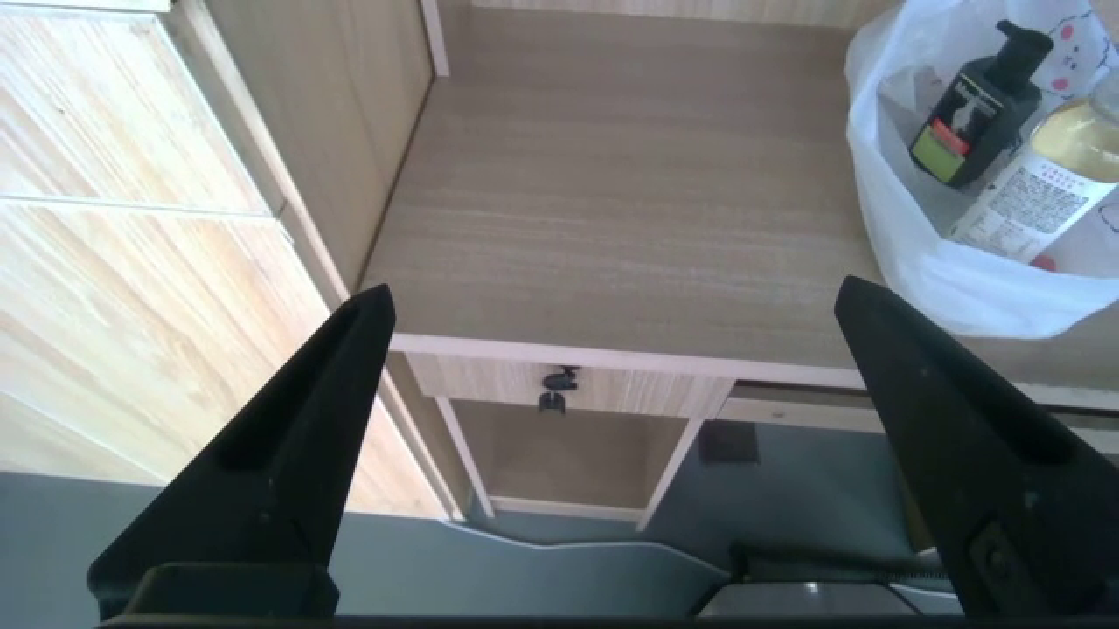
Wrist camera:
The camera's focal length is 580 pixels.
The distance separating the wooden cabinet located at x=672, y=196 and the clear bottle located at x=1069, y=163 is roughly 271 mm.
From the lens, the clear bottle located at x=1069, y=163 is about 372 mm away.
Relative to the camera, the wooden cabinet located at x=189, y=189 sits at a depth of 340 mm.
